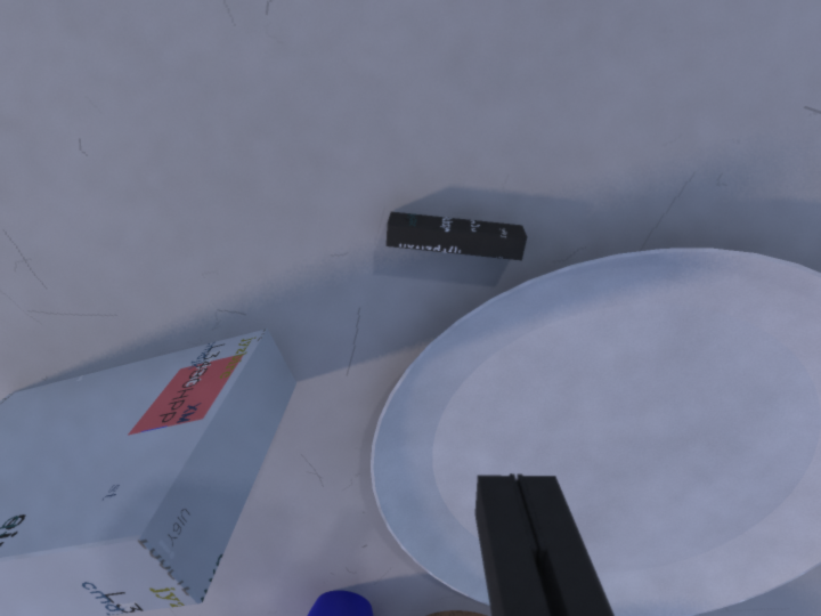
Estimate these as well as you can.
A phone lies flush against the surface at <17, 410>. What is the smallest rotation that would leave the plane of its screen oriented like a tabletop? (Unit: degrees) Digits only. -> 90
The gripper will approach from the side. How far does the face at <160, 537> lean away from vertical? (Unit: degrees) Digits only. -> 0
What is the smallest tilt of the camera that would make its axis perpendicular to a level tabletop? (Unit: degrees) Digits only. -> 30
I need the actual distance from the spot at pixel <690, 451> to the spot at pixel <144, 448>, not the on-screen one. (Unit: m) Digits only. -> 0.24
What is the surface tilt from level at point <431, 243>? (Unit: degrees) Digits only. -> 1
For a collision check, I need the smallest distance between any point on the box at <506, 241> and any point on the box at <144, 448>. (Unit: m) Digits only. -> 0.07
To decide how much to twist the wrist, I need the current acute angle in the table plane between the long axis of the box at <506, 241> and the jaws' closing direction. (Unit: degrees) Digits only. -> 5
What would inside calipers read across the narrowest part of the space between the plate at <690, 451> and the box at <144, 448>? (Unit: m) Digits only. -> 0.04
